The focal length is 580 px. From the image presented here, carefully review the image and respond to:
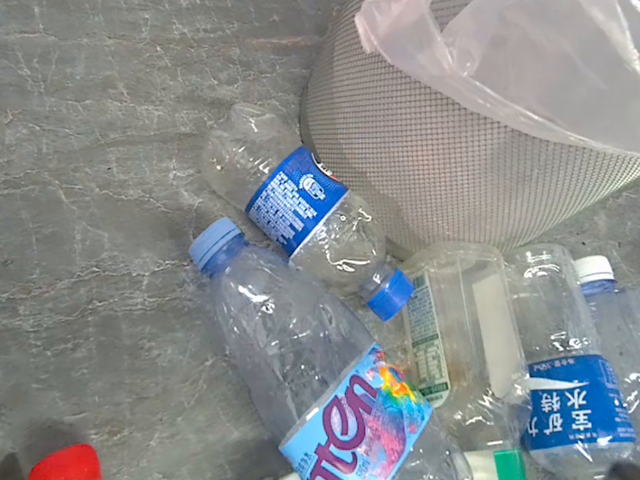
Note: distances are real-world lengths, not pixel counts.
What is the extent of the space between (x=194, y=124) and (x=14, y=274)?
0.15m

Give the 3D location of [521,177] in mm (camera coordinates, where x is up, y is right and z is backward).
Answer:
(34, 113, -330)

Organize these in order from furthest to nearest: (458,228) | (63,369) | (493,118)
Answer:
(458,228)
(63,369)
(493,118)

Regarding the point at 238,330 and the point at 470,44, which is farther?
the point at 238,330

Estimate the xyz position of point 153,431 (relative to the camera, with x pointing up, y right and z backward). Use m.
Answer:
(-0.096, -0.091, -0.325)

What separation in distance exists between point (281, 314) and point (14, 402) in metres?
0.14

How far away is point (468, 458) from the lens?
349 mm

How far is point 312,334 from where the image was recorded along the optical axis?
33.3 cm

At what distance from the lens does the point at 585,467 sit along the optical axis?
0.37 m

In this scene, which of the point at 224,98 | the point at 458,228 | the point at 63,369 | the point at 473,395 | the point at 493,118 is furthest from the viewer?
the point at 224,98

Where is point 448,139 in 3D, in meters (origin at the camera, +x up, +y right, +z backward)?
(0.054, 0.072, -0.325)

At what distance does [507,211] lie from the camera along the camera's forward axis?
0.36 m

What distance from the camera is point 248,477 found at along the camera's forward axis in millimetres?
334

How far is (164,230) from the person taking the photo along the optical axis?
0.37 meters

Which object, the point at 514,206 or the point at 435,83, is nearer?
the point at 435,83

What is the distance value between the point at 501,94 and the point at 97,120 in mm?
268

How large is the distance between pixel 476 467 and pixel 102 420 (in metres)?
0.21

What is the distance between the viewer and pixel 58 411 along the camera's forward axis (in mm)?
311

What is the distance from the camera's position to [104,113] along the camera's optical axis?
390mm

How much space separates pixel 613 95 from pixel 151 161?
283mm

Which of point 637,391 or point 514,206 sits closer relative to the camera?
point 514,206

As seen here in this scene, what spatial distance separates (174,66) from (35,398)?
237 mm

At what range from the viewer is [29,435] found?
0.30 m
